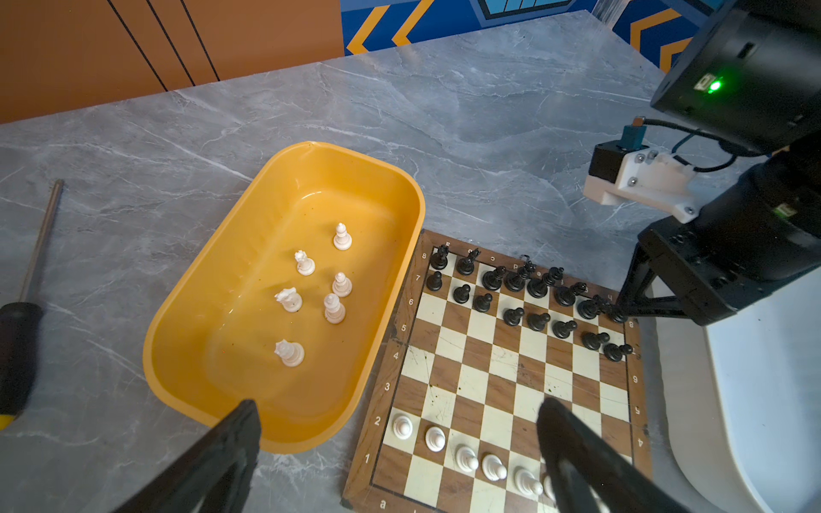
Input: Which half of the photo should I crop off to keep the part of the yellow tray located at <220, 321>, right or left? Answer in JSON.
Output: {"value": "right"}
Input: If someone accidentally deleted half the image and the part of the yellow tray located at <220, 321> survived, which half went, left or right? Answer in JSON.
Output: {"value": "right"}
